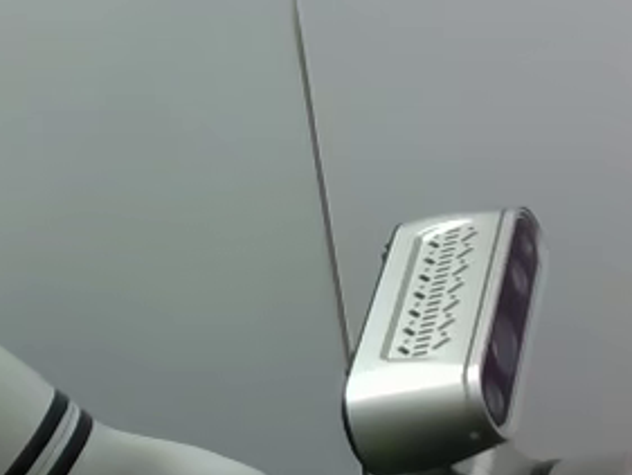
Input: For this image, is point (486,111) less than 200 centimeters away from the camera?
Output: yes
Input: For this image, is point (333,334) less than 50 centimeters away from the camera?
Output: no
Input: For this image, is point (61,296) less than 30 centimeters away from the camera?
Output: no
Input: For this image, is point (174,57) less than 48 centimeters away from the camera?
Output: no
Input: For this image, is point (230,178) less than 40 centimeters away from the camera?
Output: no
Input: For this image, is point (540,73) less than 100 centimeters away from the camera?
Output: yes
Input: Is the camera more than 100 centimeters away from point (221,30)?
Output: no
